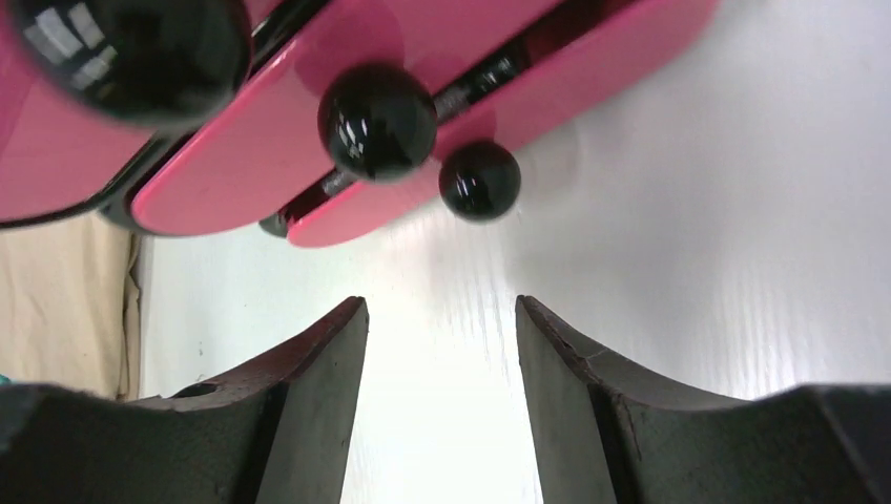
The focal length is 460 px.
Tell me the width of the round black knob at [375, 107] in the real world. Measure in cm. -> The round black knob at [375, 107]: about 2.9 cm.
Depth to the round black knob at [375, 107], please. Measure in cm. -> Approximately 10.5 cm.
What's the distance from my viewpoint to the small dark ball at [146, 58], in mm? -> About 64 mm.
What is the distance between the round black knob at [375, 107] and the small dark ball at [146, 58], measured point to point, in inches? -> Roughly 2.0 in in a straight line.
